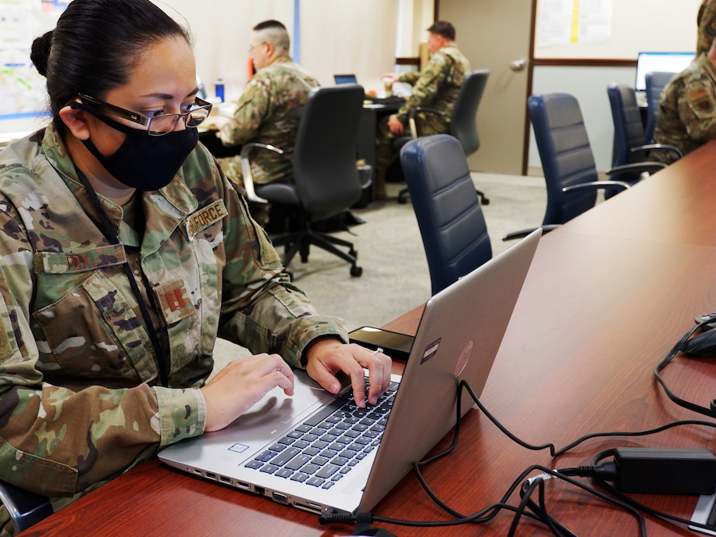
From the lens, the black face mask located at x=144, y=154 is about one hundred thirty-nine centimetres away.
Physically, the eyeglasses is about sixteen centimetres in length.
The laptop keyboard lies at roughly one hundred twenty centimetres from the camera.
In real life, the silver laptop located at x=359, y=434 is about thirty-nine centimetres long.
